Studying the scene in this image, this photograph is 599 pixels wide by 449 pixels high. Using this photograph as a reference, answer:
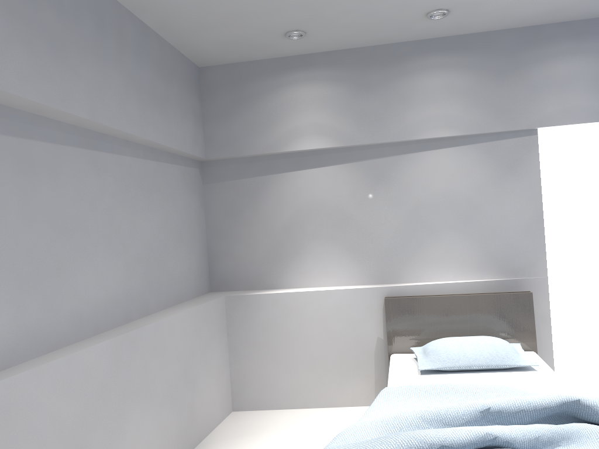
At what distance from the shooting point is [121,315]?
2985mm

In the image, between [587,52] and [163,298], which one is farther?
[587,52]

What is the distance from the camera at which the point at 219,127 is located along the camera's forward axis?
4.20 meters

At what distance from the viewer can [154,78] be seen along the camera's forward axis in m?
3.36

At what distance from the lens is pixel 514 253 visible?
152 inches

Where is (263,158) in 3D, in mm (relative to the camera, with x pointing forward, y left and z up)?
(4245, 294, 539)

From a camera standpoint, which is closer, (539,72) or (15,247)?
(15,247)

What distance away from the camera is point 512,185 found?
3871 millimetres

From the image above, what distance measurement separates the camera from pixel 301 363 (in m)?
3.98

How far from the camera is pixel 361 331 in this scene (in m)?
3.94

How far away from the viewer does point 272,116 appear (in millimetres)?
4128

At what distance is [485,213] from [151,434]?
2.75m

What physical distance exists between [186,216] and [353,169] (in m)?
1.35

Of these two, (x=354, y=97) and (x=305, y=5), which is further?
(x=354, y=97)

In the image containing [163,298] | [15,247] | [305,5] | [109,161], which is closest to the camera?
[15,247]

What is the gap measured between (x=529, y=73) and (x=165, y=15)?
8.51 feet

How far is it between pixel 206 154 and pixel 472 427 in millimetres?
2971

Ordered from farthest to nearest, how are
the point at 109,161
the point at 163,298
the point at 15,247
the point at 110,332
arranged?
the point at 163,298, the point at 109,161, the point at 110,332, the point at 15,247

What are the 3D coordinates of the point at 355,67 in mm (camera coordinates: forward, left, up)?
(4016, -437, 1216)

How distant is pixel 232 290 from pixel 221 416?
992 millimetres

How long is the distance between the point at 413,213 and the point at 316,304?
103 centimetres

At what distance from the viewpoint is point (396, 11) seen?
11.1 ft

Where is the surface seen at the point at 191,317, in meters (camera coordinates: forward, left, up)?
(3.47, 0.72, -0.62)
